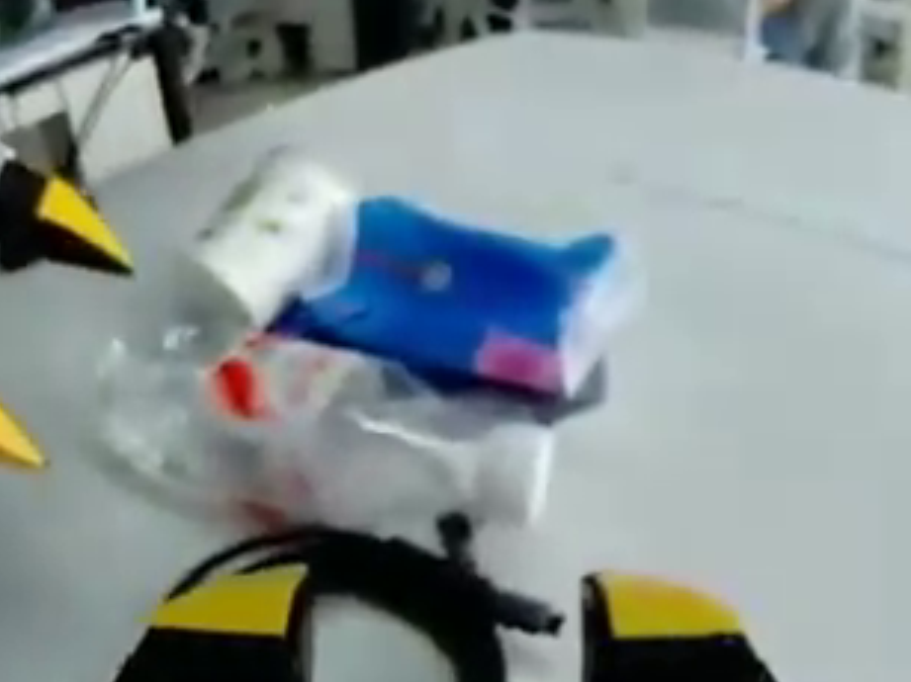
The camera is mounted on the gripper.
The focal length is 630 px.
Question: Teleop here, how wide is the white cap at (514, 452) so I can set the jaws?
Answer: Something like 0.022m.

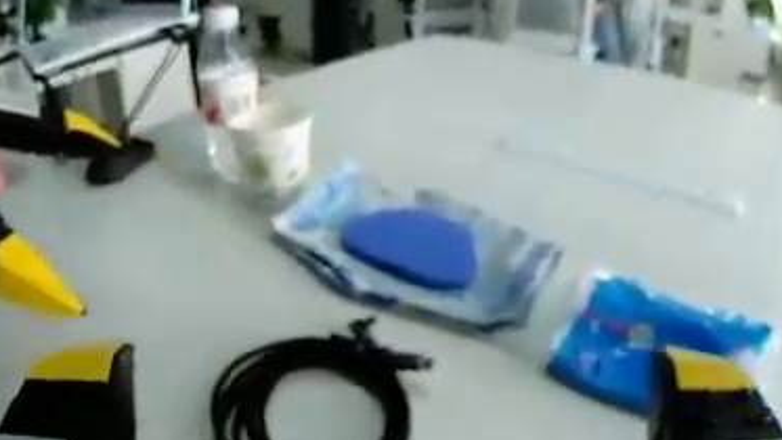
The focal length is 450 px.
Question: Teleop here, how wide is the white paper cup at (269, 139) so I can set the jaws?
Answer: Something like 0.067m.

